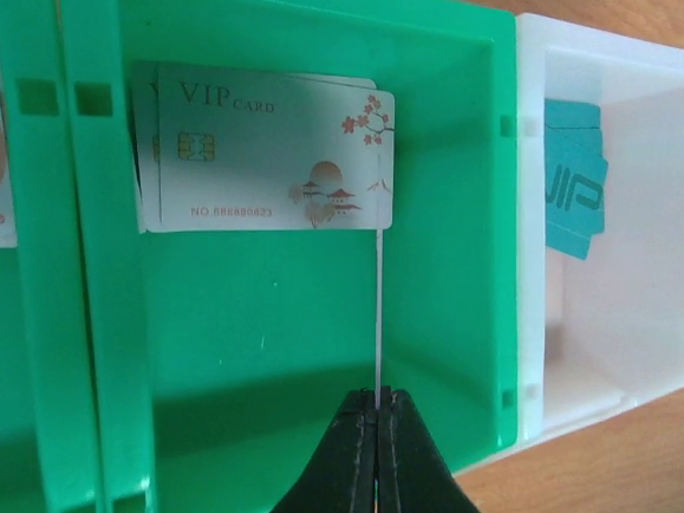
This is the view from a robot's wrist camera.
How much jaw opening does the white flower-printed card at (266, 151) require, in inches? About 2.1 in.
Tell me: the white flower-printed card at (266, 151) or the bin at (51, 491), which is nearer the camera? The bin.
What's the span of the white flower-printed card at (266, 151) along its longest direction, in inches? About 3.3 in.
